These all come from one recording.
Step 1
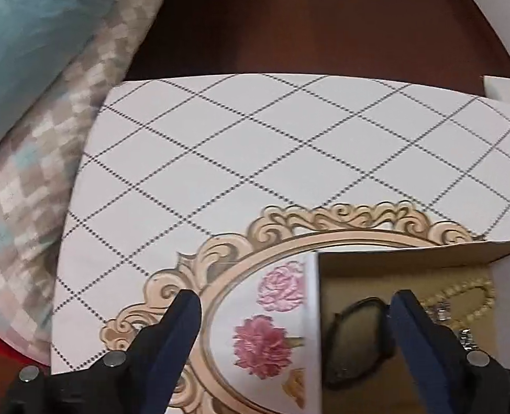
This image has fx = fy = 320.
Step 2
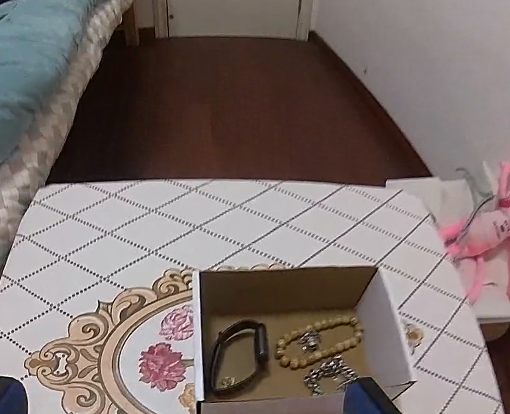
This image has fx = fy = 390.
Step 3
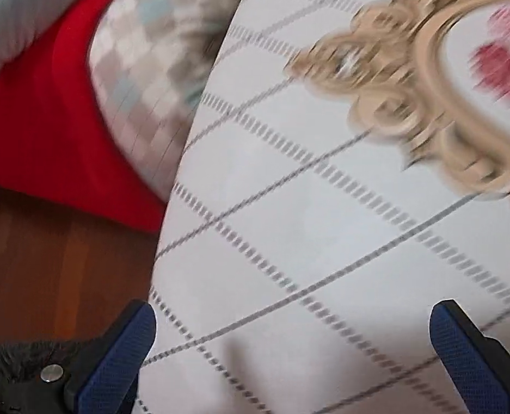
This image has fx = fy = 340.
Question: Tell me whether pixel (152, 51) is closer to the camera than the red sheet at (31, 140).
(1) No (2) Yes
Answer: 2

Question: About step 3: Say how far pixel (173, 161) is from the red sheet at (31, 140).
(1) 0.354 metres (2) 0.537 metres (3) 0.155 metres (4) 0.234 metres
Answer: 4

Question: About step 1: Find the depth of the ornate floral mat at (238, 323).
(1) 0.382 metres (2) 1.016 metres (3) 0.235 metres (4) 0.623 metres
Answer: 3

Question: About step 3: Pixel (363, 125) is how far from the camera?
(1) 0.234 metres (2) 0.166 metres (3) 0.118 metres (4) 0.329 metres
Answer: 2

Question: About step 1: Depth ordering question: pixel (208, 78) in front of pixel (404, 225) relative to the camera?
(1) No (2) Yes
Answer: 1

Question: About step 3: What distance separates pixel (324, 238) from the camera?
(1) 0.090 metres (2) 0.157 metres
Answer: 2

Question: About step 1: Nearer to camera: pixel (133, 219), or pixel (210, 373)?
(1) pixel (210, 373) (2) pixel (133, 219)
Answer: 1

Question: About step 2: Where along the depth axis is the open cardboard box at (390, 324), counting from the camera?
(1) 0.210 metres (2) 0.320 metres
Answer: 2

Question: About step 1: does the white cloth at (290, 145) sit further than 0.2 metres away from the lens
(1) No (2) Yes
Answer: 2

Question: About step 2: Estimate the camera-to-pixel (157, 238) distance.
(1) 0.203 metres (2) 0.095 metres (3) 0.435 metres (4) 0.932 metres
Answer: 3

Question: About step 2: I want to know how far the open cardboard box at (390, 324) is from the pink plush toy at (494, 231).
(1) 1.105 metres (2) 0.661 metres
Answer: 2

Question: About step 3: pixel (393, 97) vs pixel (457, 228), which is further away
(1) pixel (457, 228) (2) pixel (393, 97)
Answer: 2

